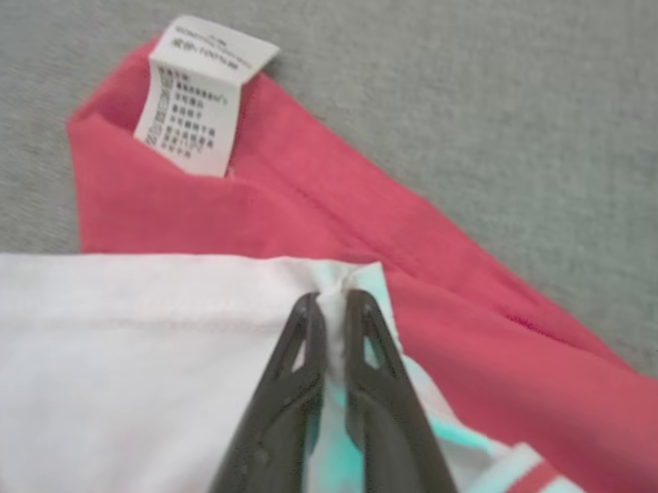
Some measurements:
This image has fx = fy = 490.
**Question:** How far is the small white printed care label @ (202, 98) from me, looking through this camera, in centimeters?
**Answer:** 13 centimeters

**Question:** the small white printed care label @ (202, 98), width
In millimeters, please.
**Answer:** 25 millimeters

